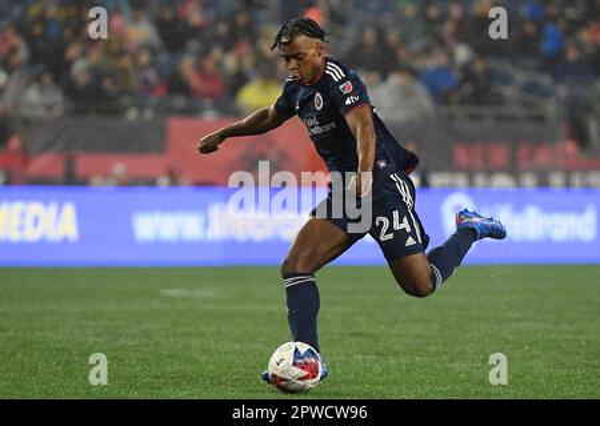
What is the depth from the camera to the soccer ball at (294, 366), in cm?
718.4
